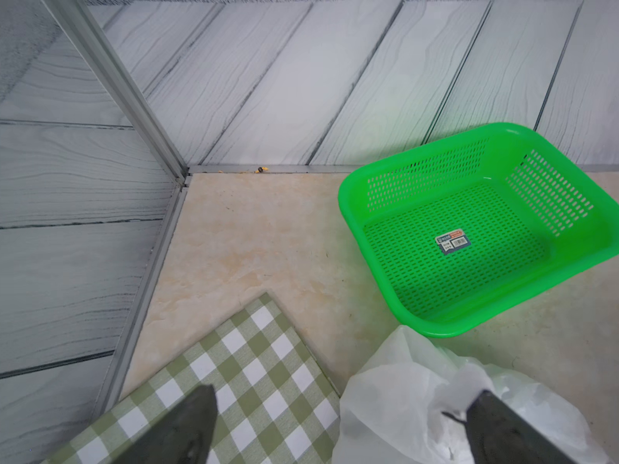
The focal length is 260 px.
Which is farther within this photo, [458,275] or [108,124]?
[108,124]

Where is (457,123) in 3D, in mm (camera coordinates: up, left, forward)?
(184, -273, 463)

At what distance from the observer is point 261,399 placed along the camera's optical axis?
32.6cm

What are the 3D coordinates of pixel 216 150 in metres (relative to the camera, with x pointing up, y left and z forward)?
(0.140, 0.170, 0.512)

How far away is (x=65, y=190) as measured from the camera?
1.267 ft

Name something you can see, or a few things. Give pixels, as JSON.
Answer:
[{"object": "green mesh basket", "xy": [614, 217]}]

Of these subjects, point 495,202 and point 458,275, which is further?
point 495,202

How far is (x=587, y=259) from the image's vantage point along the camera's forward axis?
29.7cm

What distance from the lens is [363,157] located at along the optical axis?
1.701ft

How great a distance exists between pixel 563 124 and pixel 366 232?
419 mm

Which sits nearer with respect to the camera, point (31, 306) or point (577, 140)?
point (31, 306)

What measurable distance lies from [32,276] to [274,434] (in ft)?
1.113

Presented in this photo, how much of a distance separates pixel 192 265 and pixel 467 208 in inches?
19.30

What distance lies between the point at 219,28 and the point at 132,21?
103mm

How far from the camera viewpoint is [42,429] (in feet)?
1.058

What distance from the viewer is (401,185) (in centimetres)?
43.4

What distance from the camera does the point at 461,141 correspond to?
16.31 inches

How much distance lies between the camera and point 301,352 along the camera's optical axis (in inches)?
13.90
